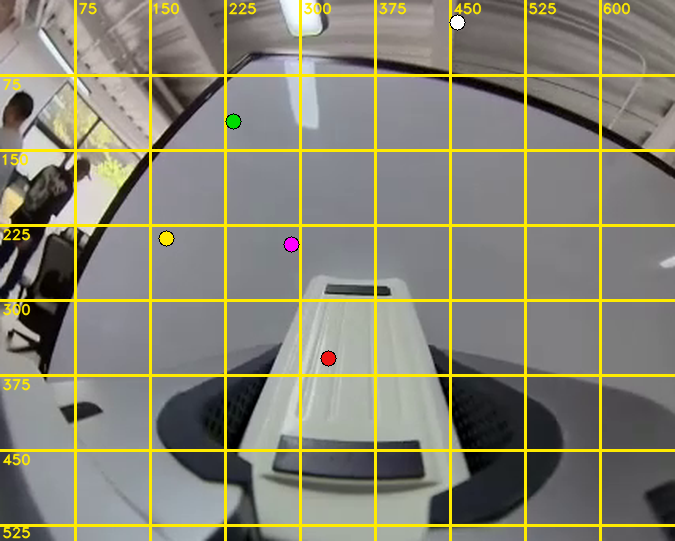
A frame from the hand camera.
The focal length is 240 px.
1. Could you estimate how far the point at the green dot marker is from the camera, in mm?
203 millimeters
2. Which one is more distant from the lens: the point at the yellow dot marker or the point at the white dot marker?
The point at the white dot marker
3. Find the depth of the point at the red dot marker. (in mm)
88 millimeters
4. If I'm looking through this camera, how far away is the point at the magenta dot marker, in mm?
147 millimeters
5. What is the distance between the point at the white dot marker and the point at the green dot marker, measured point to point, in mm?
1398 millimeters
